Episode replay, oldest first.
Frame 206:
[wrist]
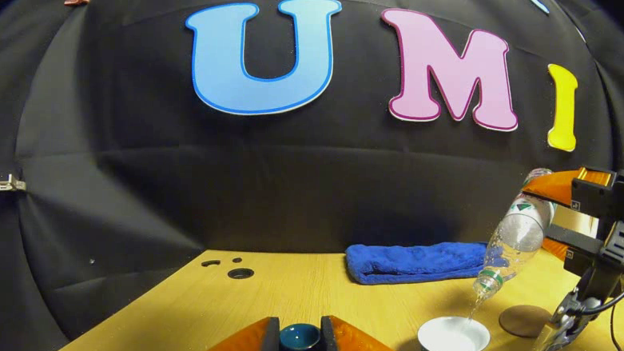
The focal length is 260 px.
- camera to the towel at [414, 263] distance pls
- It's roughly 46.4 centimeters from the lens.
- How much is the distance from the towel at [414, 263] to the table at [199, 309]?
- It comes to 41.6 centimeters.
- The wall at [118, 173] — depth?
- The depth is 48.0 centimeters.
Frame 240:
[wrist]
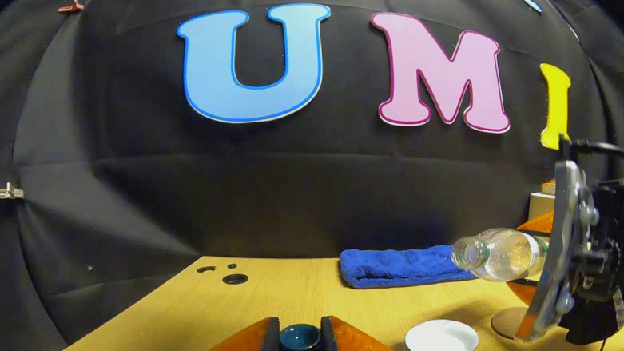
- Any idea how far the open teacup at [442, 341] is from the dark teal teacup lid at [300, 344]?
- My estimate is 17.6 centimeters.
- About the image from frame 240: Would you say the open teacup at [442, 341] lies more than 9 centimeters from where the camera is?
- yes
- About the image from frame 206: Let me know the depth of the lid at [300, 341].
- The camera is 10.7 centimeters from the lid at [300, 341].
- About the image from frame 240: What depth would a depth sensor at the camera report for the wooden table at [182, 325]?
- Roughly 26.0 centimeters from the viewpoint.
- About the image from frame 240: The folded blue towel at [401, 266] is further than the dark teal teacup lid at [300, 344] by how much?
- 36.5 centimeters farther.
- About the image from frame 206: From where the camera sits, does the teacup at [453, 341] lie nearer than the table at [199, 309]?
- yes
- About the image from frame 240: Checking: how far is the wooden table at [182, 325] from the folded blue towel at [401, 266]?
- Looks like 42.4 centimeters.
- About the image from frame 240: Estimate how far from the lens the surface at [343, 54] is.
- 46.0 centimeters.
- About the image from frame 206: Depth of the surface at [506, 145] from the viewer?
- About 46.7 centimeters.
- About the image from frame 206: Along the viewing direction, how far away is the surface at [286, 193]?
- It's roughly 52.4 centimeters from the lens.
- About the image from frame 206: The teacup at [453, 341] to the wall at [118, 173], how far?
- It comes to 71.1 centimeters.
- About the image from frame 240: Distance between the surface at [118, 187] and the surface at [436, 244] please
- 79.1 centimeters or so.
